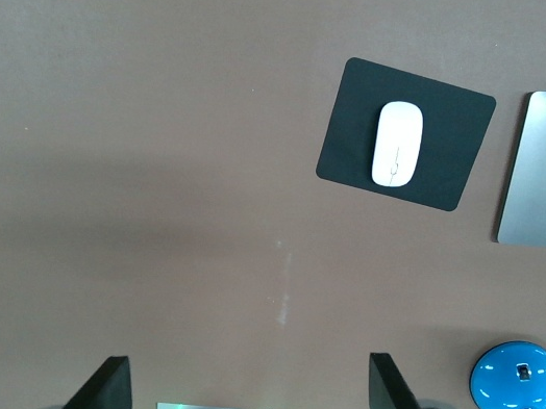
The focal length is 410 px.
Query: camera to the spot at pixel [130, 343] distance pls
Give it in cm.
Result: 63.3 cm
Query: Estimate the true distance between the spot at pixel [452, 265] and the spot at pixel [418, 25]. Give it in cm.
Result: 33.8 cm
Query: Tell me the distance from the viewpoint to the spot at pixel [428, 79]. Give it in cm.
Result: 52.4 cm
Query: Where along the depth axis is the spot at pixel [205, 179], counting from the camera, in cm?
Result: 56.2 cm
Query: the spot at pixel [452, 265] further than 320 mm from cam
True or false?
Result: true
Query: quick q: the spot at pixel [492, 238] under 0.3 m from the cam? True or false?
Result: false
